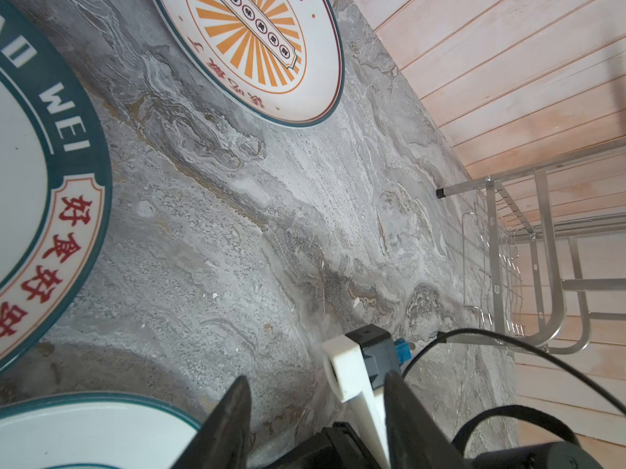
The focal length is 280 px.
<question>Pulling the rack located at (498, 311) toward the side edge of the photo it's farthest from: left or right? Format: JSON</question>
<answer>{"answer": "left"}</answer>
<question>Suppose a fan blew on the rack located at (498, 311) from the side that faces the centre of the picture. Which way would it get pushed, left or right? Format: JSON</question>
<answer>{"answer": "right"}</answer>
